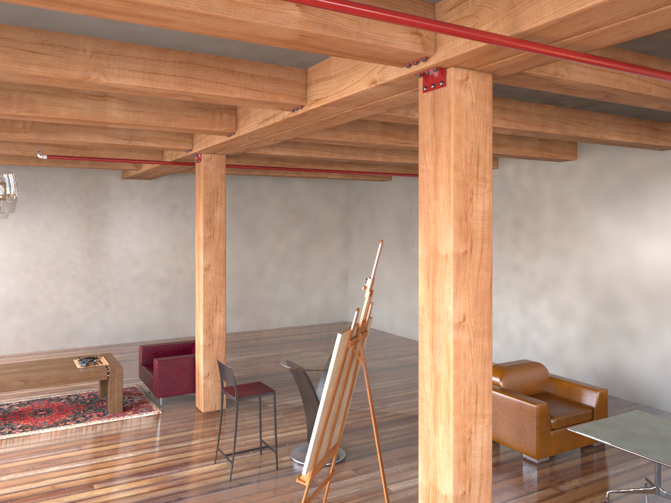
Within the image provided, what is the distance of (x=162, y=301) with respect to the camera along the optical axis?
36.9ft

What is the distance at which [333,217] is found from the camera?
13155mm

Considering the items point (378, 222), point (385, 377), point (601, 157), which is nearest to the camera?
point (601, 157)

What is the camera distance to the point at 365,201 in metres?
12.7

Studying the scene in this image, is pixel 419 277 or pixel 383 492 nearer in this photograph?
pixel 419 277

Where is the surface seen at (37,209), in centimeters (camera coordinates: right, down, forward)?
(-523, -26, 1018)

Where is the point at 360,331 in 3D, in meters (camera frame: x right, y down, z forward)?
(0.17, 0.72, 3.95)

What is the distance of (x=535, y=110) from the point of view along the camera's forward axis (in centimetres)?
548

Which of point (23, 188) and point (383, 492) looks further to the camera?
point (23, 188)

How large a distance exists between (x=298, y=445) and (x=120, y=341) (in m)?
6.18

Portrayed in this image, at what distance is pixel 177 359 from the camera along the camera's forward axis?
7082 millimetres

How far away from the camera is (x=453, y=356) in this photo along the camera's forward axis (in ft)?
10.1

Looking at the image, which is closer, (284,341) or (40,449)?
(40,449)

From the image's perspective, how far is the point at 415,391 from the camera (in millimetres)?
7747

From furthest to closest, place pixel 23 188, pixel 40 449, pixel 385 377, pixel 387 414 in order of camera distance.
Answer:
1. pixel 23 188
2. pixel 385 377
3. pixel 387 414
4. pixel 40 449

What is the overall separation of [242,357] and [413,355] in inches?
113

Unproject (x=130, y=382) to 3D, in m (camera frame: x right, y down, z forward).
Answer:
(-2.89, 2.23, 8.19)

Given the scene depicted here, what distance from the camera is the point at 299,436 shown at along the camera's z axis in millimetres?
6128

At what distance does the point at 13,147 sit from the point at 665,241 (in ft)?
26.3

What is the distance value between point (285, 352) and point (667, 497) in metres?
6.56

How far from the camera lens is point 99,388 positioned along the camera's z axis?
7451 millimetres

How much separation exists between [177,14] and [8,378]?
18.2 feet

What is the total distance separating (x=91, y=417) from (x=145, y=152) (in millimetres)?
3474
